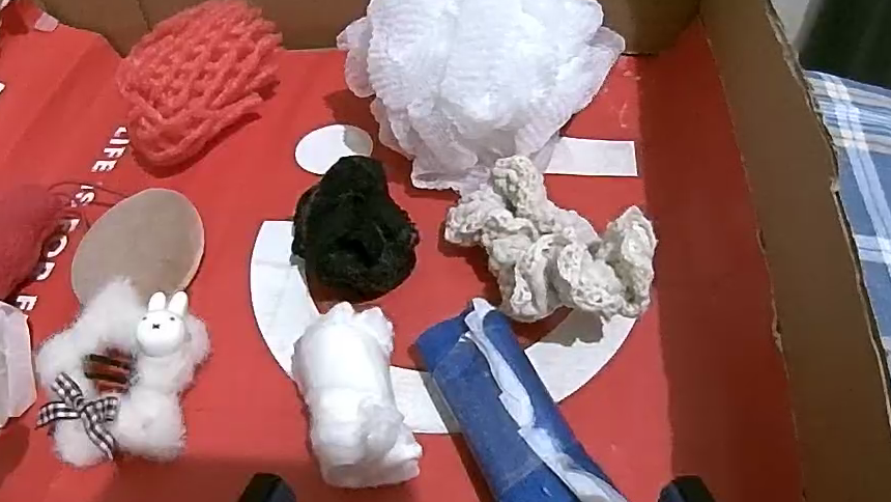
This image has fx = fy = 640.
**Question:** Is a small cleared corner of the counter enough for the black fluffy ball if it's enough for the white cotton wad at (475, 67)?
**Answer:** yes

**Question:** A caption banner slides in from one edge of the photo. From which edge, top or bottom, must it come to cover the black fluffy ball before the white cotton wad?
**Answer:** bottom

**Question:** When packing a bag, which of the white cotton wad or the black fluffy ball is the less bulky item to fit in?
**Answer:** the black fluffy ball

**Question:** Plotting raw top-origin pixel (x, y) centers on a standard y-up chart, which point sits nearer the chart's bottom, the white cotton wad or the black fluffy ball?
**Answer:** the white cotton wad

